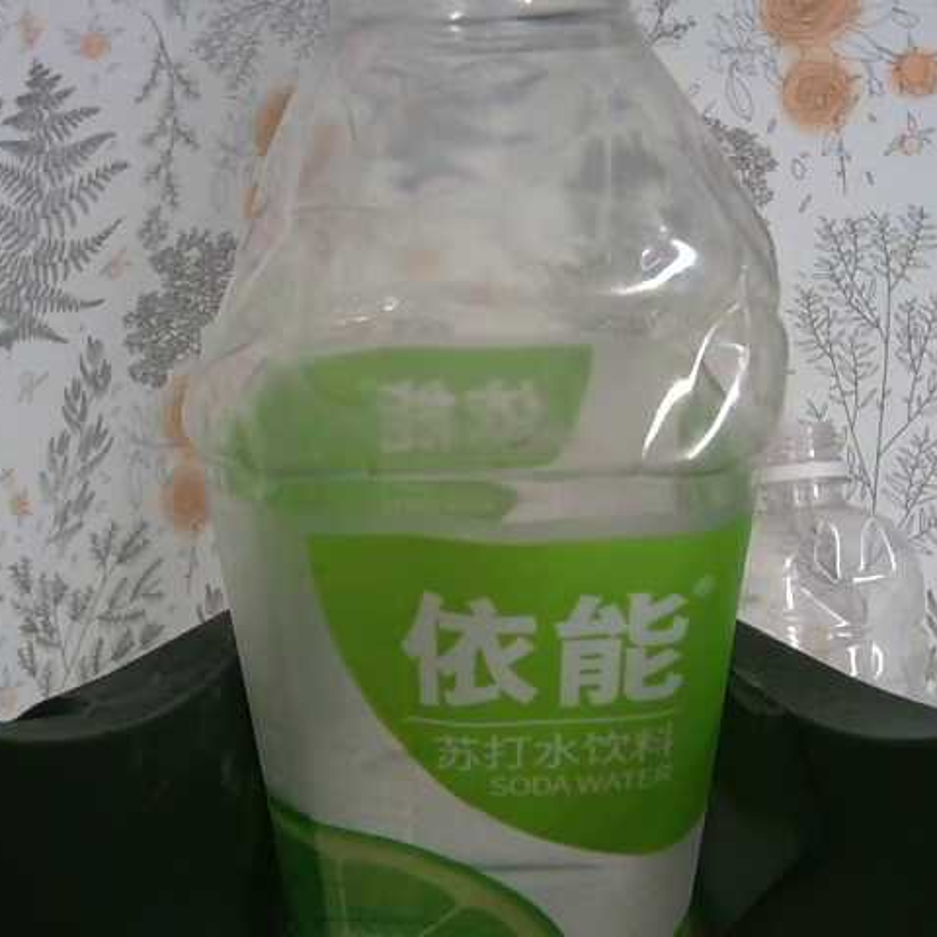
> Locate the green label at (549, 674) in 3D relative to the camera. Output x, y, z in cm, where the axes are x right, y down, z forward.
(0.6, 1.8, 6.8)
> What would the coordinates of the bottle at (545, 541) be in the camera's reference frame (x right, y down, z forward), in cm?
(0.6, 0.6, 6.4)
